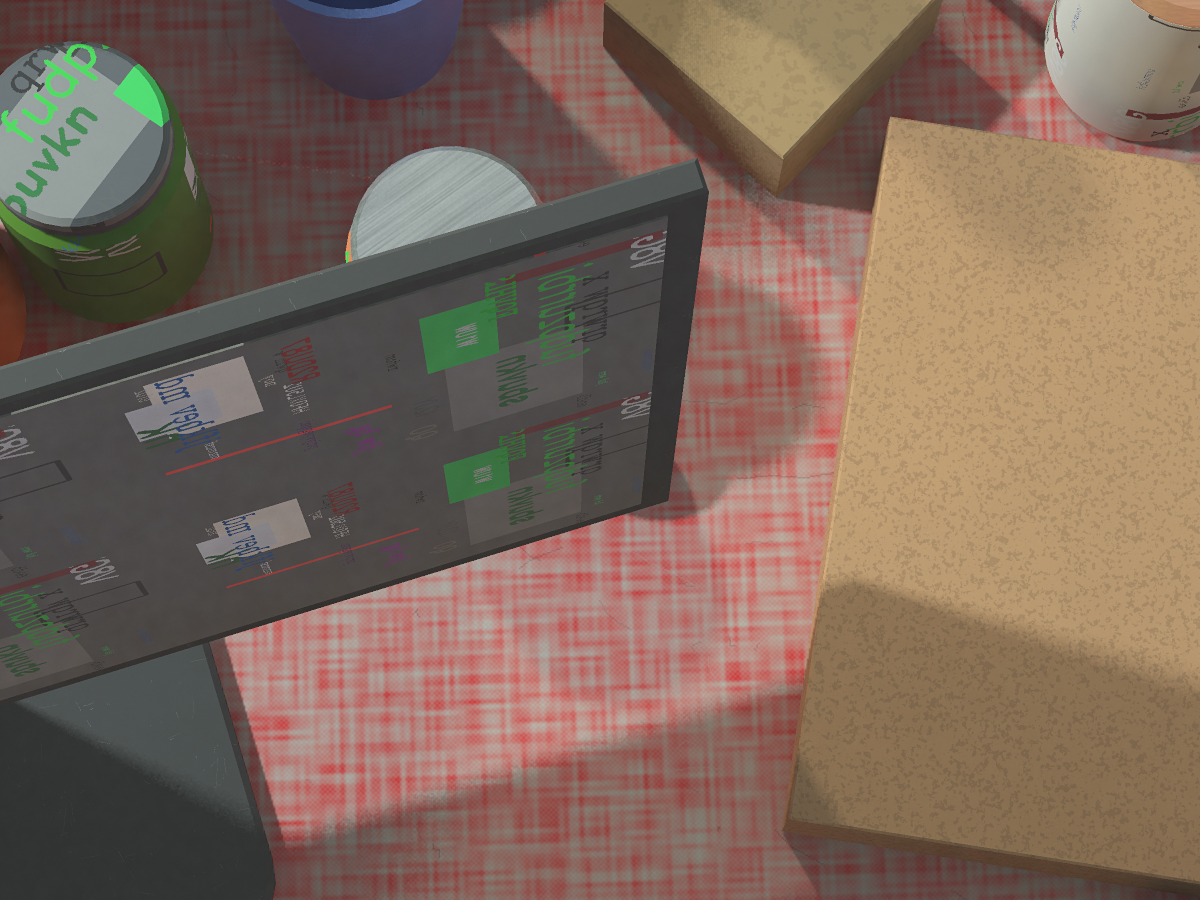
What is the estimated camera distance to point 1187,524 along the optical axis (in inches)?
43.65

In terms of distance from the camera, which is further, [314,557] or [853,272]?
[853,272]

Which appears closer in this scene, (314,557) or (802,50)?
(314,557)

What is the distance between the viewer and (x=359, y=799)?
1.12 meters

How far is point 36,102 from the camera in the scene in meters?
1.06

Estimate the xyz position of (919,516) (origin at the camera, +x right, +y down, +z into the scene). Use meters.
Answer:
(0.102, 0.021, 1.109)

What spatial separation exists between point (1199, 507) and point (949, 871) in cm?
14.2

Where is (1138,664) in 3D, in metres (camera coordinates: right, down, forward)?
(0.170, 0.068, 1.099)

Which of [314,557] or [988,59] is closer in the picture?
[314,557]

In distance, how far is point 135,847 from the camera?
1109mm

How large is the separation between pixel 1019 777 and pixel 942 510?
88 millimetres

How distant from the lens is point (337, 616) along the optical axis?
1136mm

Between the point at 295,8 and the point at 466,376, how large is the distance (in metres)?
0.28

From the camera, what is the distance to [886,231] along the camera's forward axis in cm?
112.9

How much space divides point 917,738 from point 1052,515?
0.08 m

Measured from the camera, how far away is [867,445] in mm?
1114

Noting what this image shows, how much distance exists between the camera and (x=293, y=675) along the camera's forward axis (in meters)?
1.13

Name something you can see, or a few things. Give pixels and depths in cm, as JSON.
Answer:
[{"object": "jar", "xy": [100, 183], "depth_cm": 105.1}]
